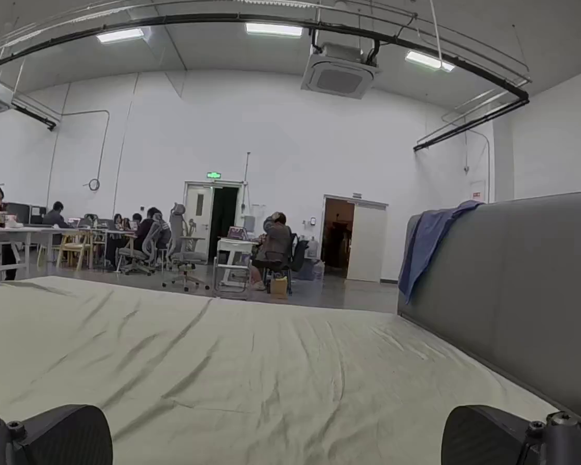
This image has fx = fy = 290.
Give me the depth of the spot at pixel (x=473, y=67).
The camera is 136.1 inches from the spot at pixel (x=473, y=67).
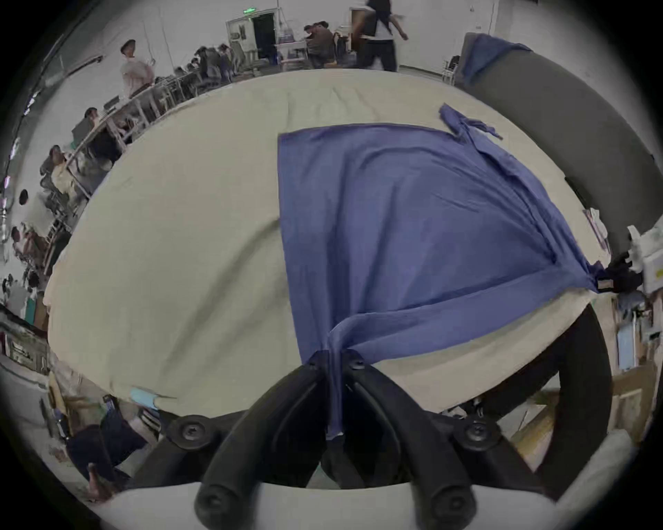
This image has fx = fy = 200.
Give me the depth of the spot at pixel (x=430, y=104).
The camera is 17.5 inches from the spot at pixel (x=430, y=104).
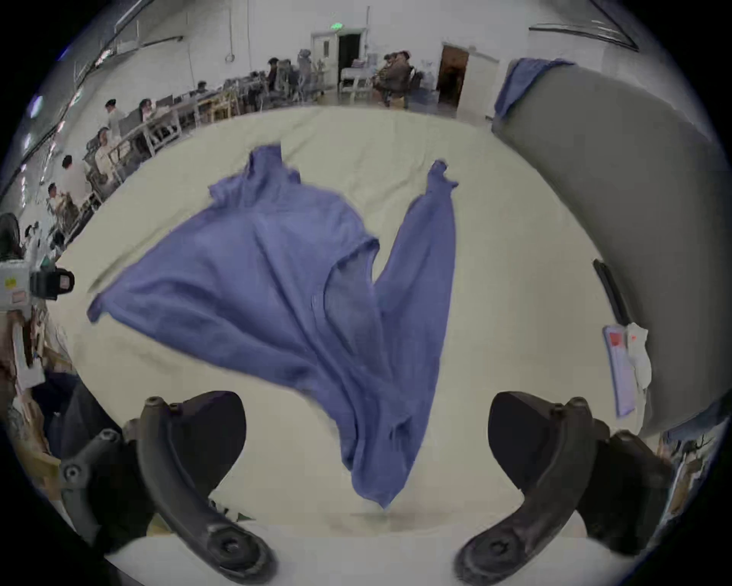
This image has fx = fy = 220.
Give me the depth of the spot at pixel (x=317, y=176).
The camera is 15.0 inches from the spot at pixel (x=317, y=176).
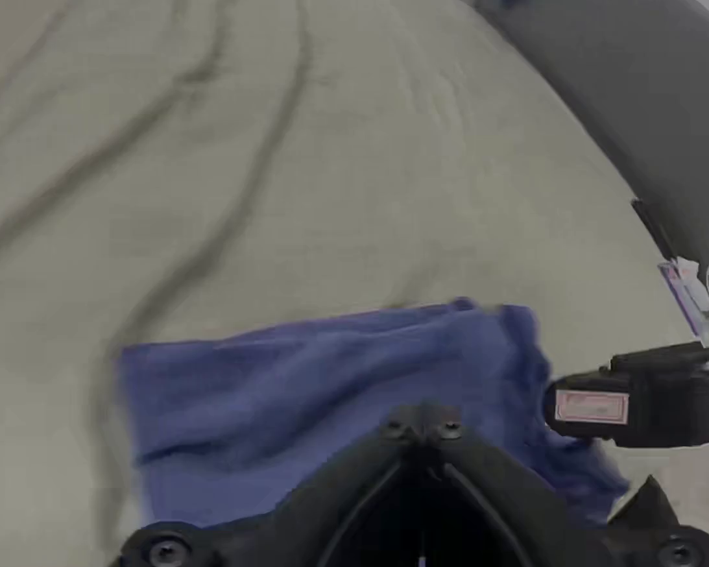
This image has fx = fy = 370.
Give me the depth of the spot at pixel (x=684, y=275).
The camera is 22.3 inches from the spot at pixel (x=684, y=275).
